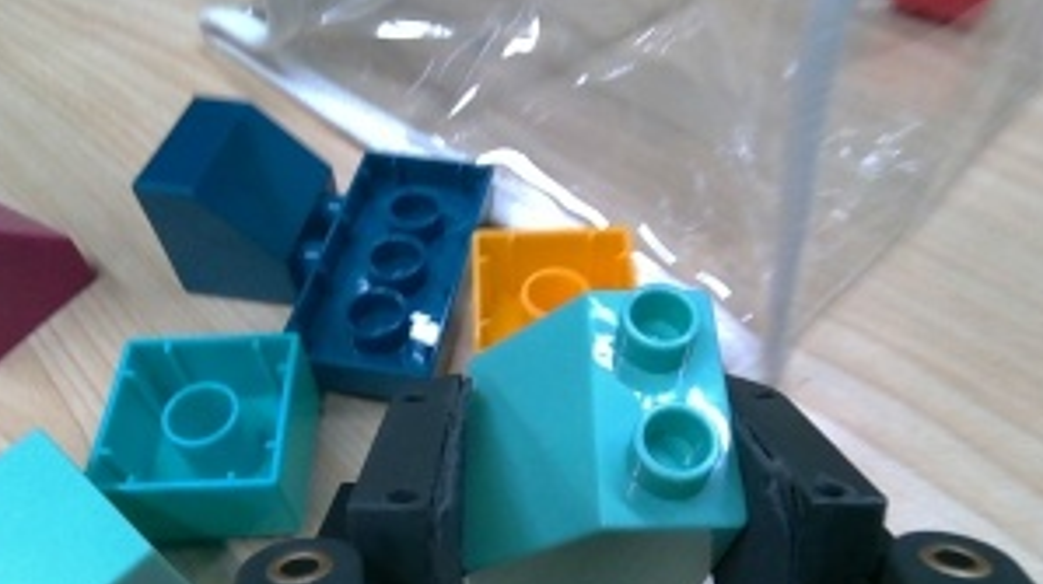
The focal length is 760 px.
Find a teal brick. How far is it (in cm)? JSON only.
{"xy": [204, 445], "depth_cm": 12.7}
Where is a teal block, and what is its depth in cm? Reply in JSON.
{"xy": [607, 512], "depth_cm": 7.1}
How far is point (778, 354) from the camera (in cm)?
15.2
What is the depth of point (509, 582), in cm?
8.7
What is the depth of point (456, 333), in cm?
16.4
